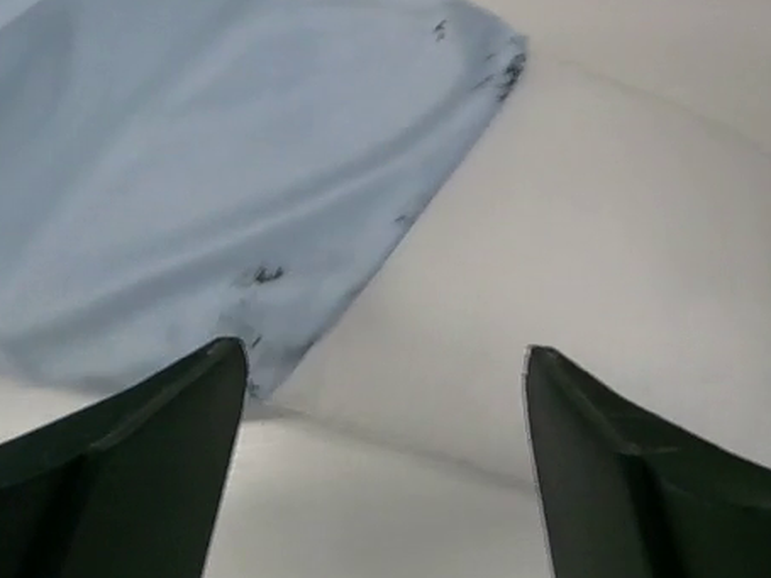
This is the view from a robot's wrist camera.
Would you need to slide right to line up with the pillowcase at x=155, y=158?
No.
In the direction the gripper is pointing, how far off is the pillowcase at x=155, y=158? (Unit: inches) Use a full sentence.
Along the gripper's pointing direction, the pillowcase at x=155, y=158 lies ahead of the fingertips by 7.0 in.
